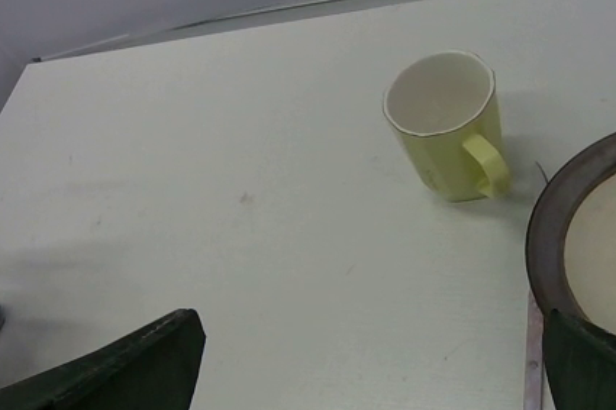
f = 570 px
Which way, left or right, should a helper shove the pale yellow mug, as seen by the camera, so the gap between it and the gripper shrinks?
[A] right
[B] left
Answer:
B
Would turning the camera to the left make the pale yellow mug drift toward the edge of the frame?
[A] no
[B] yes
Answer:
B
